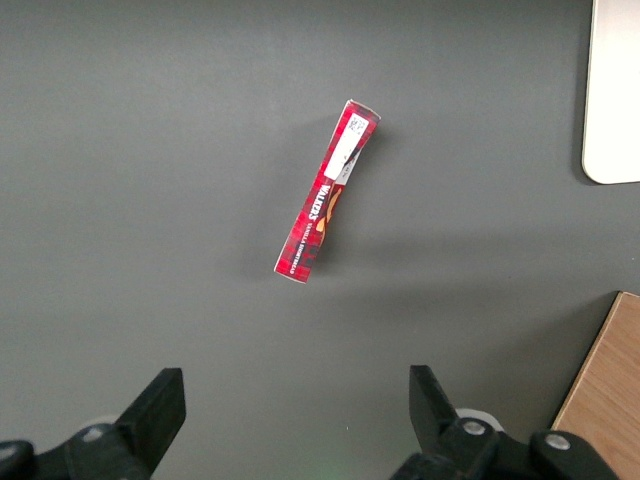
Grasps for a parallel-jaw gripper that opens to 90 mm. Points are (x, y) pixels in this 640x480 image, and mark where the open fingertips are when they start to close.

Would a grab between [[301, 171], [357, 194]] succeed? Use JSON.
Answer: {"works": true}

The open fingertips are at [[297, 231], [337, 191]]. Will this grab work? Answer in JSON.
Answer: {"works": false, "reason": "too_narrow"}

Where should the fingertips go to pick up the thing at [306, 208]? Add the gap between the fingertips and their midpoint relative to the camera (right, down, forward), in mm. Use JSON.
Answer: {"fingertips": [[303, 185], [345, 204]], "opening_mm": 54, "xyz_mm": [2, -59, 456]}

